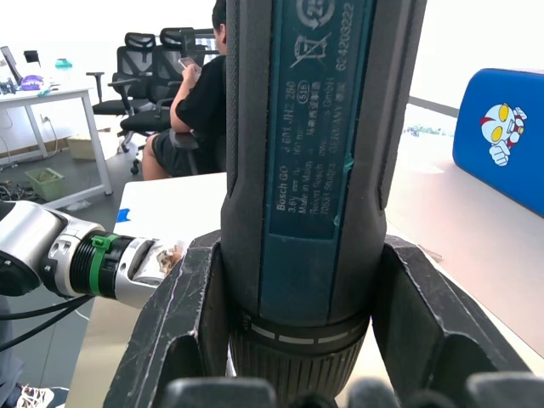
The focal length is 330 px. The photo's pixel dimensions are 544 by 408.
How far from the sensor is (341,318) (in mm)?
72

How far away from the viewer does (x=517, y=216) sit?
49.3 cm

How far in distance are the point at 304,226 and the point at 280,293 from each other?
0.02 metres

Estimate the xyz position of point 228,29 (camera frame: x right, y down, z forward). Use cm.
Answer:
(-0.8, -3.2, 6.2)

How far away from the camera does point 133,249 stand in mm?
272

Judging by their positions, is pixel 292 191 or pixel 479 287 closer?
pixel 292 191

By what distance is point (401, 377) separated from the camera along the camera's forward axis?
67 millimetres

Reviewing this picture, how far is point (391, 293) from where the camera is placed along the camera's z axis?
71mm

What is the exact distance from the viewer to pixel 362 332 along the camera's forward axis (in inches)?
3.11

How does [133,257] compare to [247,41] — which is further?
[133,257]

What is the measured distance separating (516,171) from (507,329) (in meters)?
0.32

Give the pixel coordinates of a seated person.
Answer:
(190, 111)

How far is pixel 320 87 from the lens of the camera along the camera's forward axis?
56mm

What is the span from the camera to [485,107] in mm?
579

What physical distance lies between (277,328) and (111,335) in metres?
0.29

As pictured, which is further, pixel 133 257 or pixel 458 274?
pixel 458 274

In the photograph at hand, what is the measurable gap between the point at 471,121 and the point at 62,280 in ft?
2.21

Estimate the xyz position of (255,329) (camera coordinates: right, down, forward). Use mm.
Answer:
(-4, 28, 75)
